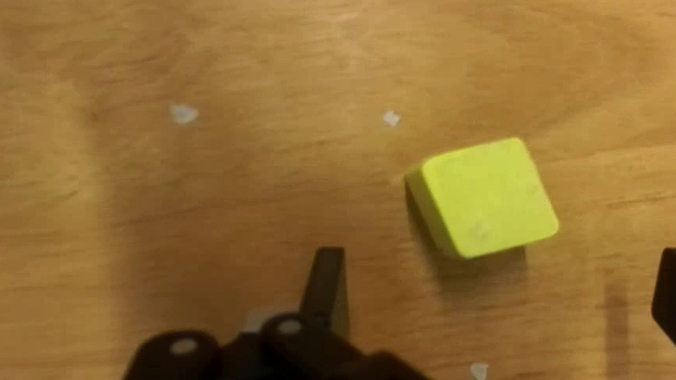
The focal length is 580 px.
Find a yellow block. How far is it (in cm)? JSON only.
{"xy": [489, 200], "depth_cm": 18.9}
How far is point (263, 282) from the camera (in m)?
0.204
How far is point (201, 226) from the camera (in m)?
0.201
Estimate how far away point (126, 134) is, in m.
0.198
